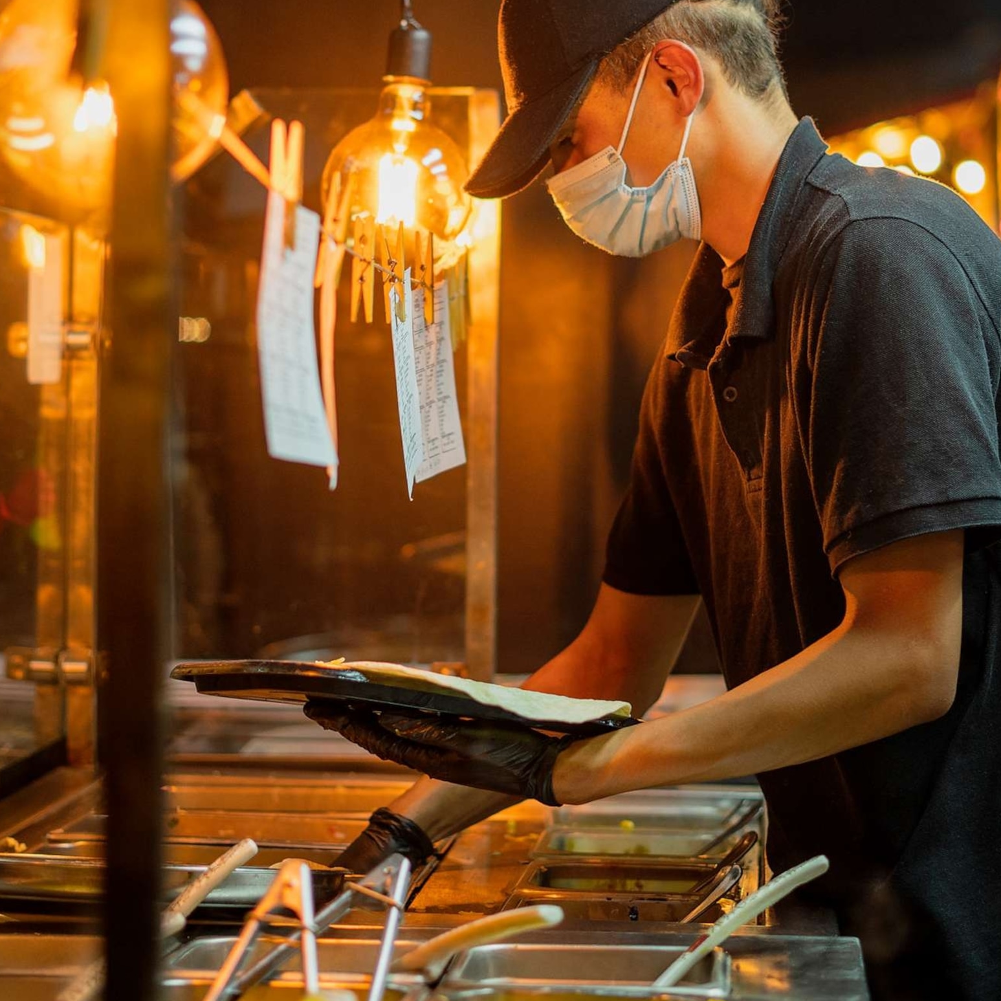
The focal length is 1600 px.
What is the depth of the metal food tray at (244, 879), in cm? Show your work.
Edges: (165, 885), (344, 879)
Real span ≈ 19.0 cm
Apparent span = √((344 - 165)² + (885 - 879)²) = 179 px
Depth = focal length · real span / apparent span = 1600 · 19.0 / 179 = 169.8 cm
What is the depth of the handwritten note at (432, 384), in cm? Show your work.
Edges: (408, 271), (428, 478)
Real span ≈ 33.4 cm
Apparent span = √((428 - 408)² + (478 - 271)²) = 208 px
Depth = focal length · real span / apparent span = 1600 · 33.4 / 208 = 256.9 cm
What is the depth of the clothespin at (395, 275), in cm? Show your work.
Edges: (393, 220), (399, 315)
Real span ≈ 15.0 cm
Apparent span = √((399 - 393)² + (315 - 220)²) = 95 px
Depth = focal length · real span / apparent span = 1600 · 15.0 / 95 = 252.6 cm
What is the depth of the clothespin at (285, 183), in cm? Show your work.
Edges: (286, 121), (283, 248)
Real span ≈ 22.3 cm
Apparent span = √((286 - 283)² + (248 - 121)²) = 127 px
Depth = focal length · real span / apparent span = 1600 · 22.3 / 127 = 280.9 cm
